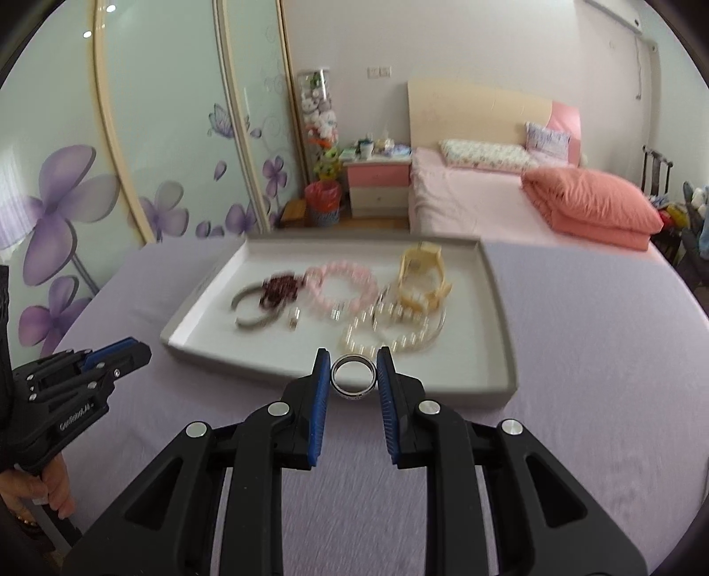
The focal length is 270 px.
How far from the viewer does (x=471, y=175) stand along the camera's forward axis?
141.5 centimetres

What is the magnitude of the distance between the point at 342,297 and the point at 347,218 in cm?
182.2

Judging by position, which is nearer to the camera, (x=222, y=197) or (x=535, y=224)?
(x=535, y=224)

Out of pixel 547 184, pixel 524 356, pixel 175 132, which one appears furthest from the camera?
pixel 547 184

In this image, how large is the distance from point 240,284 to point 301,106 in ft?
6.568

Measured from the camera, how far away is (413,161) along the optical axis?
1.694 meters

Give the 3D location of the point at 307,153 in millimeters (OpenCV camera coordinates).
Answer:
(-374, -1091, 2007)

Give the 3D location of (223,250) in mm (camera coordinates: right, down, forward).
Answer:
(-214, -61, 411)

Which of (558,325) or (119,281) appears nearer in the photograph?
(558,325)

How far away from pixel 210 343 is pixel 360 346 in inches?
6.33

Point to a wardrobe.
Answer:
(134, 154)

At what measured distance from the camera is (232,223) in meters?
1.306

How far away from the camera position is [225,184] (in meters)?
1.201

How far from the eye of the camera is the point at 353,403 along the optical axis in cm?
20.3

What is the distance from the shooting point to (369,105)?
1.758m

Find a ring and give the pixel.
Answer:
(352, 379)

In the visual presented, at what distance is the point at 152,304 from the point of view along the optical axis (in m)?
0.324

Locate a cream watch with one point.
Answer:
[421, 275]

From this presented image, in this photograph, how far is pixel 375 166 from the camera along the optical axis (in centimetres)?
175.5

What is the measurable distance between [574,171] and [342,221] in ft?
5.240
